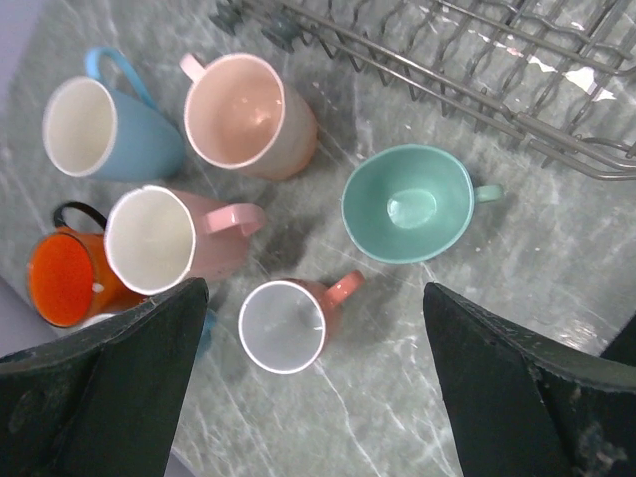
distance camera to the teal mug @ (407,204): 0.342m
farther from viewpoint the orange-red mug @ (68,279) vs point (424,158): the orange-red mug @ (68,279)
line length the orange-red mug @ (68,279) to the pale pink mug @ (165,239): 0.124m
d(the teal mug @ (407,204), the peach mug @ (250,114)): 0.170m
